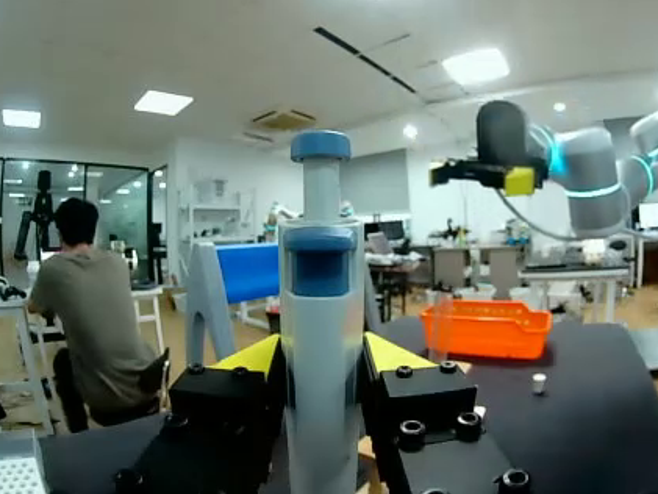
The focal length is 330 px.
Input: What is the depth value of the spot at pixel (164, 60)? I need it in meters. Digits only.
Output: 2.393
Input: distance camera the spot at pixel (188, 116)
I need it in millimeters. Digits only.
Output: 3852
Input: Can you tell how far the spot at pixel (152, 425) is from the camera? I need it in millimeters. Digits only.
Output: 389
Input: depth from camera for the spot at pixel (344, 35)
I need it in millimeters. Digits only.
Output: 2323
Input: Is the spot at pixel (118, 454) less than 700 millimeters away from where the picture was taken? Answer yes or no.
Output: Yes.
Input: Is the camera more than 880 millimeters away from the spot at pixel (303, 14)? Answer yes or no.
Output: Yes.
